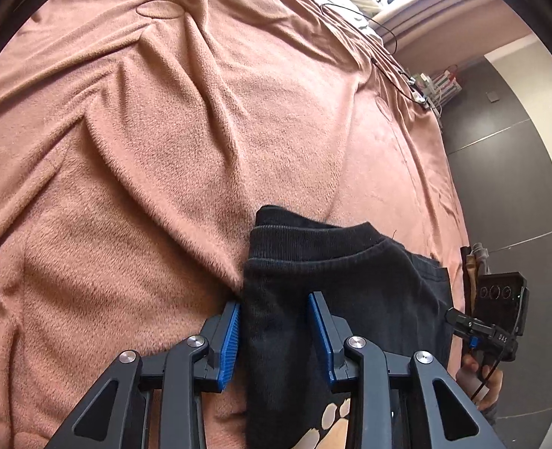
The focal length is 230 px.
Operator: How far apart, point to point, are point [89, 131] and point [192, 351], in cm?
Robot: 11.6 cm
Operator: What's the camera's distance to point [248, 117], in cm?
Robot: 14.8 cm
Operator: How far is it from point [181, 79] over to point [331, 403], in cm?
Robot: 21.4 cm
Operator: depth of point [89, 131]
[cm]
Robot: 8.4 cm
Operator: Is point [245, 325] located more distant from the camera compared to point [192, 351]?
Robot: yes
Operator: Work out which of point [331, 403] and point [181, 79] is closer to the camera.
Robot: point [331, 403]
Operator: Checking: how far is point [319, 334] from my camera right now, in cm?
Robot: 8.3 cm
